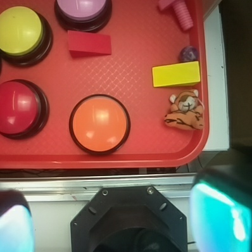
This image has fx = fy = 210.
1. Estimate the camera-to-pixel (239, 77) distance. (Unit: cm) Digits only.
34.5
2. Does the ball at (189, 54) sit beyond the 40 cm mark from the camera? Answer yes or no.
no
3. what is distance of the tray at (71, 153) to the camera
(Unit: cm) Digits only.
29.9
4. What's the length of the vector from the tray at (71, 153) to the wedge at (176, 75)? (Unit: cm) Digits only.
18.9
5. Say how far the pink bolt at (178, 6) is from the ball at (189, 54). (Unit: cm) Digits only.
7.9
